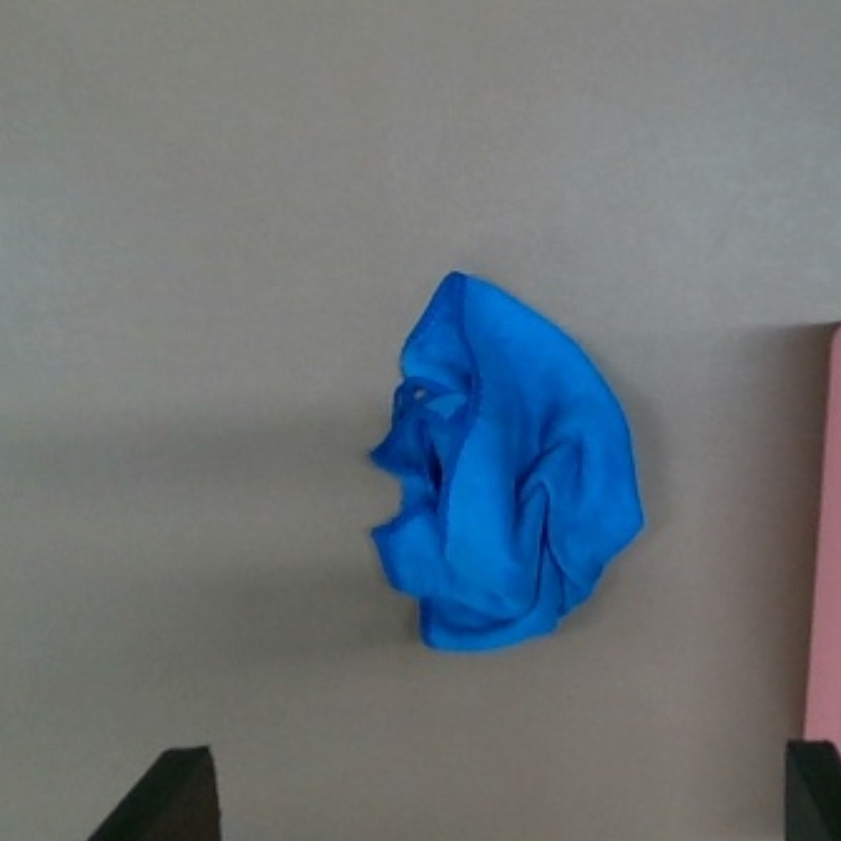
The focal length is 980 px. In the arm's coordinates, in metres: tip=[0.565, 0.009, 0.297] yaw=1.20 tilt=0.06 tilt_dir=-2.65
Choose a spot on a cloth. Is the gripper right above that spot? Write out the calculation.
Cloth: pixel (505, 448)
Spot straight below the gripper: (562, 493)
Offset right in the image ≈ -0.024 m
Offset up in the image ≈ 0.022 m
Image right, in the arm's axes = (cos(yaw), sin(yaw)) = (cos(1.20), sin(1.20)) = (0.362, 0.932)
Image up, in the arm's axes = (-sin(yaw), cos(yaw)) = (-0.932, 0.362)
Move = offset right × image right + offset up × image up = -0.024 × (0.362, 0.932) + 0.022 × (-0.932, 0.362) = (-0.029, -0.014) m
Goal = tip + move = (0.565, 0.009) + (-0.029, -0.014) = (0.536, -0.005) m
Length of the move = √((-0.029)² + (-0.014)²) = 0.032 m
Lined up (within 0.02 m)? 0.032 ≥ 0.02, so no
